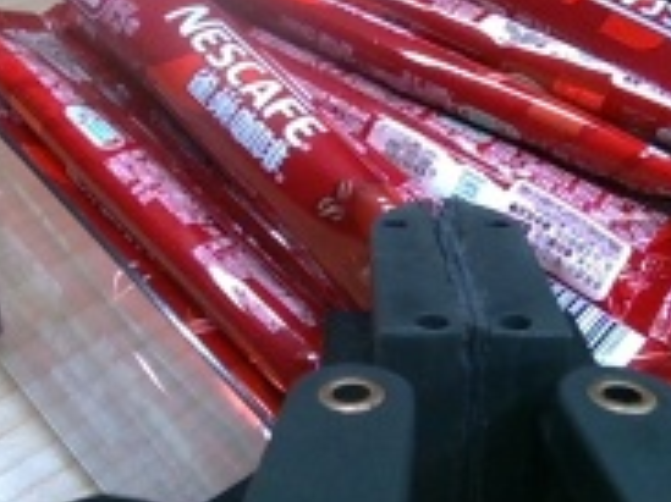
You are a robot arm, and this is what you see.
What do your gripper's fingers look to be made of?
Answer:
They look like dark, matte plastic or rubber, with metal-rimmed holes near the base.
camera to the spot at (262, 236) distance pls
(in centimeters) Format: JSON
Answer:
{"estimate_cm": 13.2}
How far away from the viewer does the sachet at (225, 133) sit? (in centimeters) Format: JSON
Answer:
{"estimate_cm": 13.7}
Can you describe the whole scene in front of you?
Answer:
My dark gripper is pointing at a bunch of shiny red packets, one of which is printed with the Nescafe name. They lie at an angle across the view, and some show white label panels and part of a barcode. At the lower left there is a clear, see-through edge or panel over a pale surface.
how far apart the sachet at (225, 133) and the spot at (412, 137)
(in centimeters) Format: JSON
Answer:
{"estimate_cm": 3.8}
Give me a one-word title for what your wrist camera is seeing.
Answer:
Coffee
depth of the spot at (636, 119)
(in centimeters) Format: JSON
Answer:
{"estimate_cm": 15.3}
